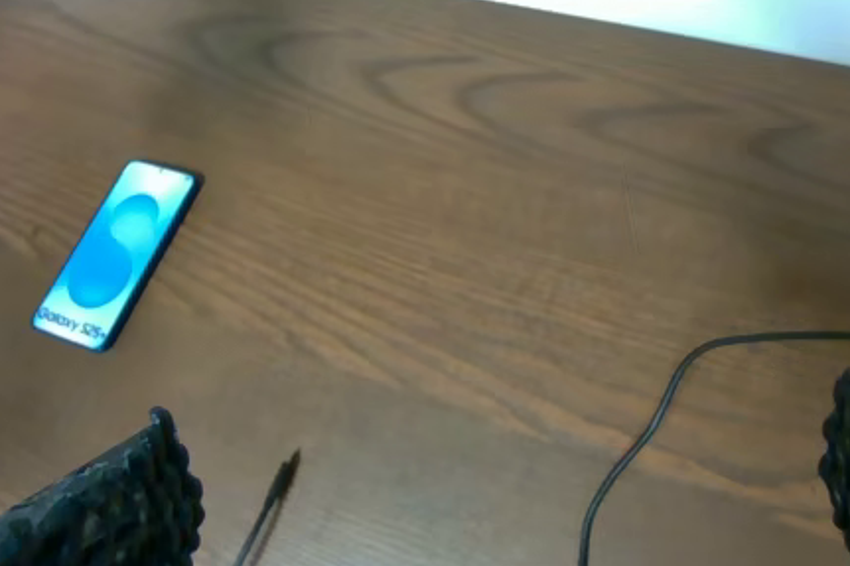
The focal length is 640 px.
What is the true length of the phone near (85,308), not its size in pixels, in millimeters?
156 millimeters
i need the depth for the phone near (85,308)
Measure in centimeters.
49.6 centimeters
